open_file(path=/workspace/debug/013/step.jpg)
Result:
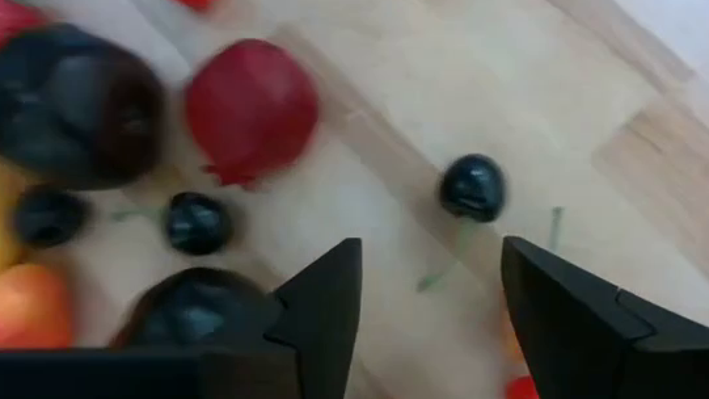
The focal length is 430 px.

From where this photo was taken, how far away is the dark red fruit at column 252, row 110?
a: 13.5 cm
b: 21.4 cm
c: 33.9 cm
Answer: a
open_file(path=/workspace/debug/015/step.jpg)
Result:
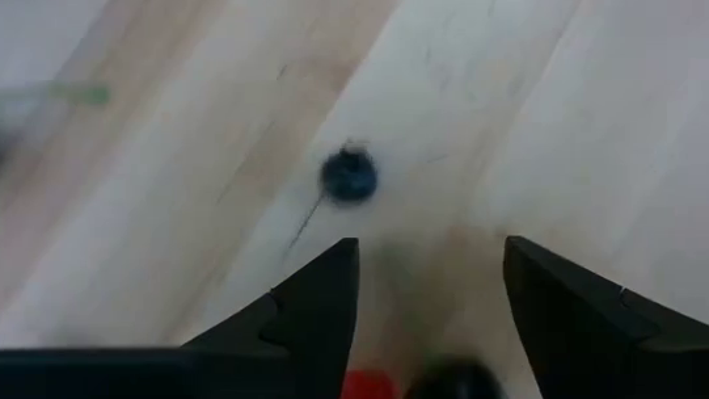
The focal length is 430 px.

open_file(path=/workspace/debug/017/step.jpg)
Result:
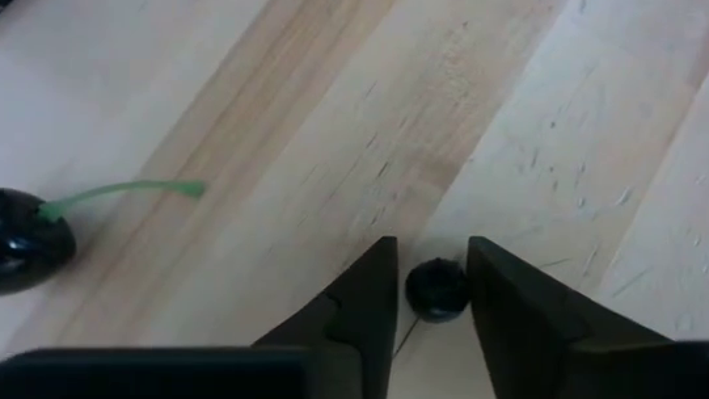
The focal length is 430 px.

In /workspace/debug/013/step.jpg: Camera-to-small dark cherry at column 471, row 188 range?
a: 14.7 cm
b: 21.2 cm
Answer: a
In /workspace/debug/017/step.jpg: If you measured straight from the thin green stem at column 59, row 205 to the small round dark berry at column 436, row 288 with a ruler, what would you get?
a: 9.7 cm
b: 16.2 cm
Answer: a
